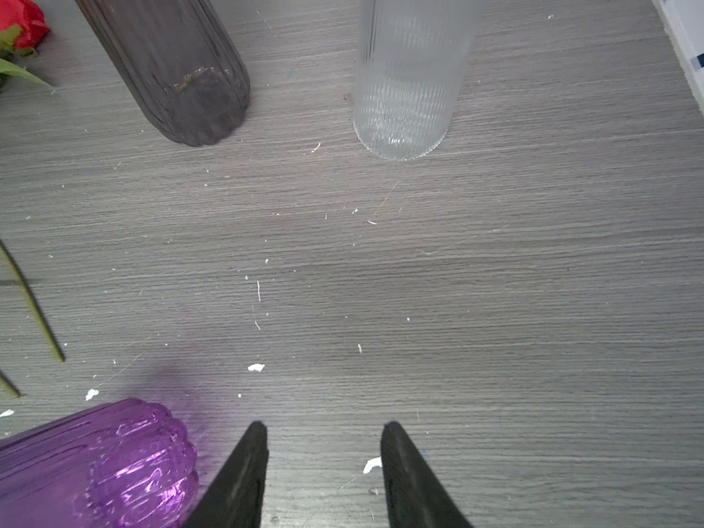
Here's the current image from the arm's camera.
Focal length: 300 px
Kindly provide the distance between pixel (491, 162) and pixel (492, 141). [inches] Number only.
0.8
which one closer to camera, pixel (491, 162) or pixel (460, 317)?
pixel (460, 317)
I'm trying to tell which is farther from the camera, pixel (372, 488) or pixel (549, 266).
pixel (549, 266)
